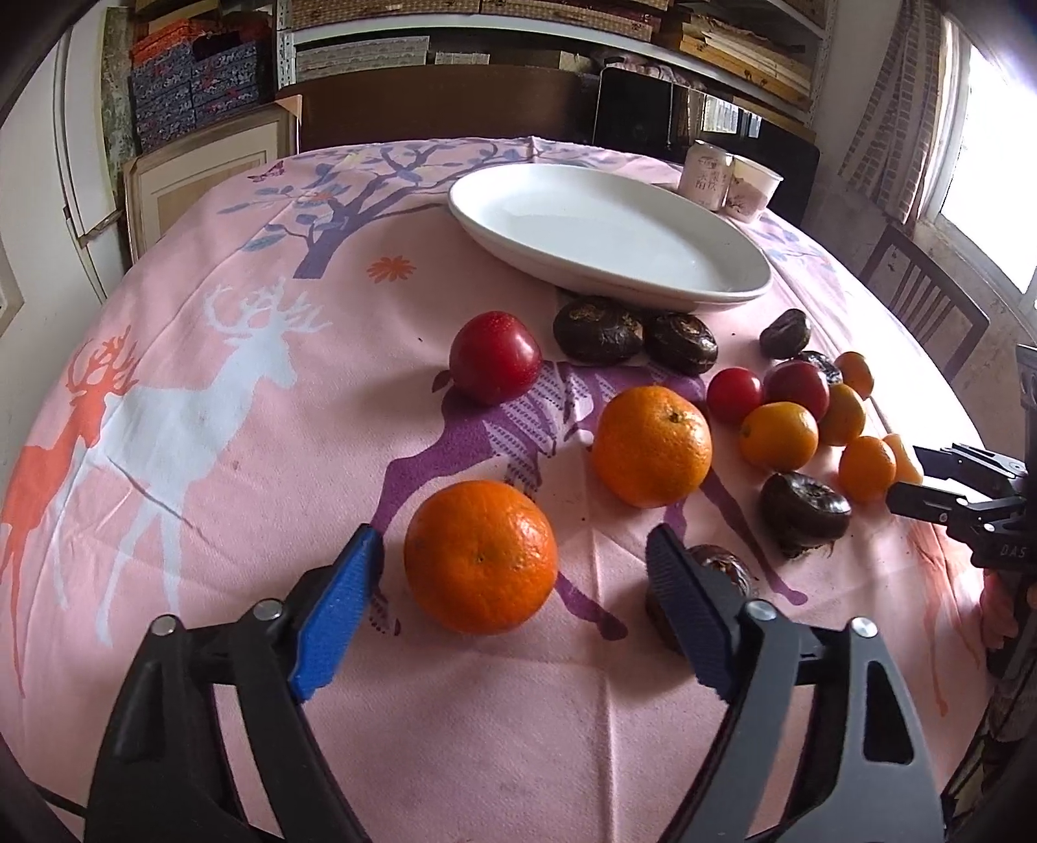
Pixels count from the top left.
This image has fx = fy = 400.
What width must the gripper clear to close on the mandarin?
Looks like 4.3cm.
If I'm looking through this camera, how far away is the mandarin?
Roughly 9.8cm from the viewpoint.
